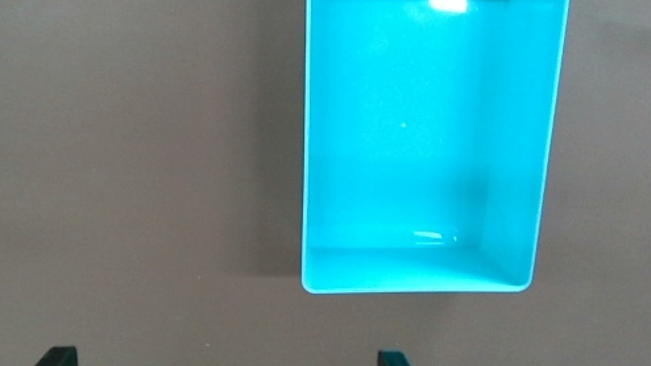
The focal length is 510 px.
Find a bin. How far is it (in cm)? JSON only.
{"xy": [434, 129], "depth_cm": 59.2}
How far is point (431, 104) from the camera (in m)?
0.58
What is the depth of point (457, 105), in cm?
58.6
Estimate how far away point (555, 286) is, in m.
0.64
